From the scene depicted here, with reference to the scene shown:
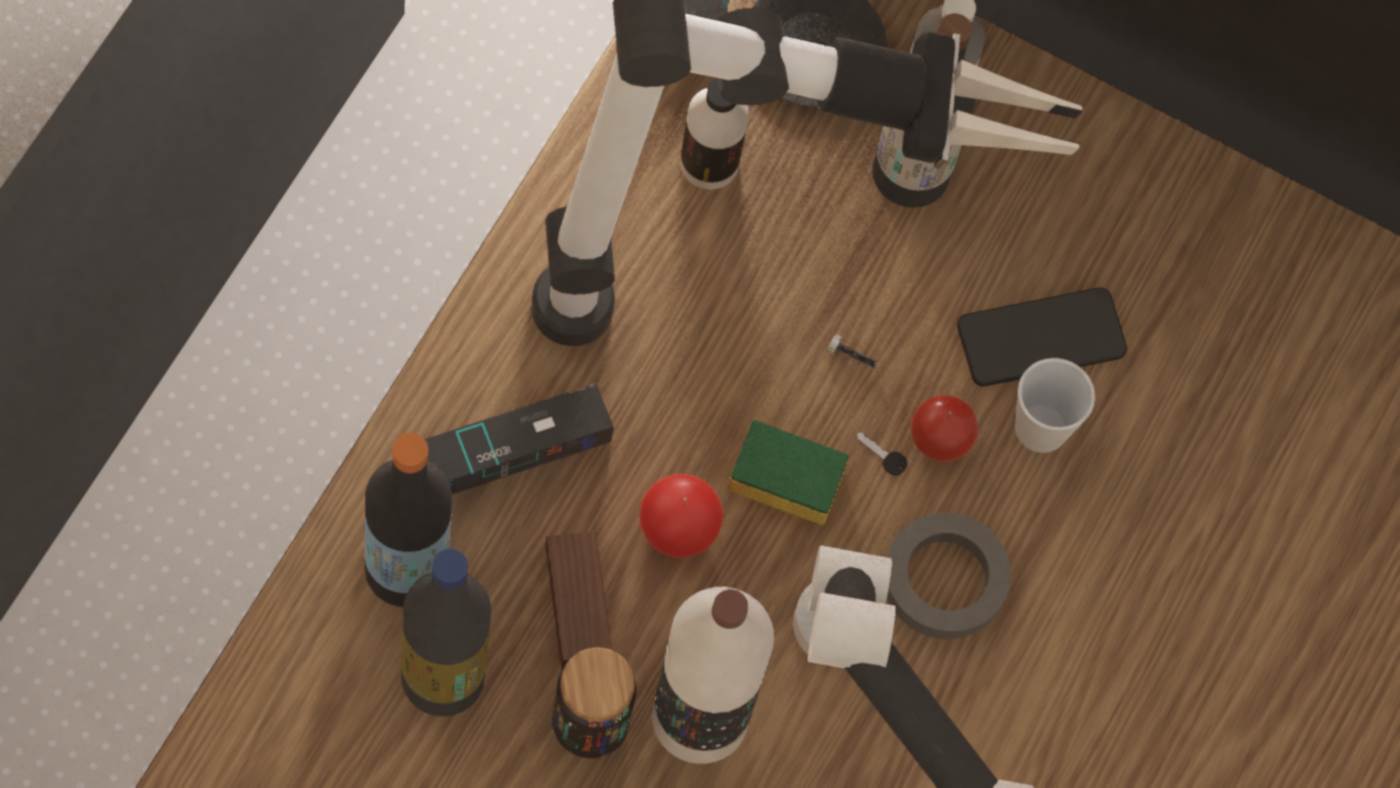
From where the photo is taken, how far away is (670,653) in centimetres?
329.6

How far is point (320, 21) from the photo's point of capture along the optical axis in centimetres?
414.4

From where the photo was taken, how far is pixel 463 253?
4.369m

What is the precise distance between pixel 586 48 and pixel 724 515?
1055mm

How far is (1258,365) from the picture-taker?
12.054ft

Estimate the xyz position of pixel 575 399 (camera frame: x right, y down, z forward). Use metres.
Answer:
(-0.115, 0.005, 3.561)

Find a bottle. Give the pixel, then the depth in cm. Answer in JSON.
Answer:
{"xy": [445, 637], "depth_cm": 329.2}

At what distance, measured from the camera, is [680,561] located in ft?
11.651

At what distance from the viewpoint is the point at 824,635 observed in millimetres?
3260

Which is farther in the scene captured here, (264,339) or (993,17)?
(264,339)

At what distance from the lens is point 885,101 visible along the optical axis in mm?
3295

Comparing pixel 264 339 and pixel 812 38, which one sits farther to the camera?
pixel 264 339

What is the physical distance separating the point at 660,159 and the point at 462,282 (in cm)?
23.1

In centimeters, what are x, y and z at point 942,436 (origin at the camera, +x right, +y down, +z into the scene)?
(22.4, 3.9, 356.2)

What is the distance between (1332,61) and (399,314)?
3.928 feet

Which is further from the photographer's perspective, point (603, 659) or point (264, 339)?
point (264, 339)

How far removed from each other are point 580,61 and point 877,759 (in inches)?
49.19

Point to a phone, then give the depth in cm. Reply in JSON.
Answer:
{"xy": [1041, 335], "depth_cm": 365.8}

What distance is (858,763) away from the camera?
3.492 m
